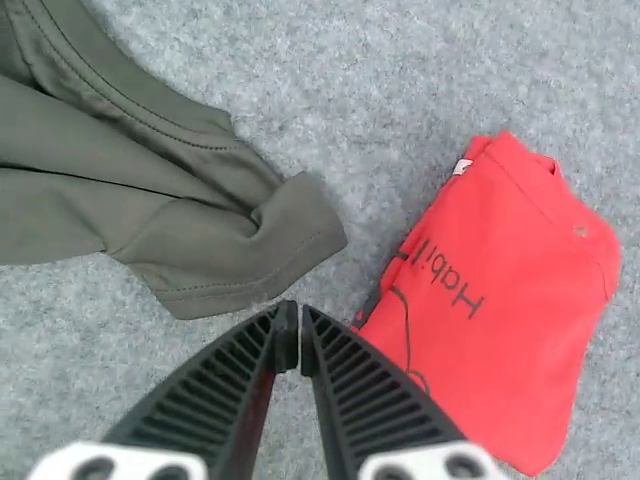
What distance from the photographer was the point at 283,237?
23.8 cm

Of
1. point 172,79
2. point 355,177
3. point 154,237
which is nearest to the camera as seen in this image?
point 154,237

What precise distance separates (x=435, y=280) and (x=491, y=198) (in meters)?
0.058

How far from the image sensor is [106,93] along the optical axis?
0.702 feet

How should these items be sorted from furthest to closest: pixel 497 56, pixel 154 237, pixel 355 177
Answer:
pixel 497 56
pixel 355 177
pixel 154 237

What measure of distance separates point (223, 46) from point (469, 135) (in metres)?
0.162

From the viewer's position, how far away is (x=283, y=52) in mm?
261

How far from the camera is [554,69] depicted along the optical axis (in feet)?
1.045

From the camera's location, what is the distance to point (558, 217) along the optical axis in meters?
0.278

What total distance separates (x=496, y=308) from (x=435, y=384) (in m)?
0.061

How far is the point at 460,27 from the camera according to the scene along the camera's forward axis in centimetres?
29.6

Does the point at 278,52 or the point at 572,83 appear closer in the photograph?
the point at 278,52

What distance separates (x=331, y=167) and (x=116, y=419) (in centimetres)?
17.7

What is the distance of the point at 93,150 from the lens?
0.664 ft

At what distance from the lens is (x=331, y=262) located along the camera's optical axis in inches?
10.43

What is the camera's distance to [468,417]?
0.870 feet

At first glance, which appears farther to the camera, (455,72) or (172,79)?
(455,72)

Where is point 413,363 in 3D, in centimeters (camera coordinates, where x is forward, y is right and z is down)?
(26.0, 4.8, 7.1)

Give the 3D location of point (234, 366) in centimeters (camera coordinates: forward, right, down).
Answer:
(10.5, -2.2, 2.9)

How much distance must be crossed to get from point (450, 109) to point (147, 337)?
227 millimetres

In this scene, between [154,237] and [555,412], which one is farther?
[555,412]

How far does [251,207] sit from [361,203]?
0.067 m

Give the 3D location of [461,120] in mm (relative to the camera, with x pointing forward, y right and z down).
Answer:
(295, 86, -78)
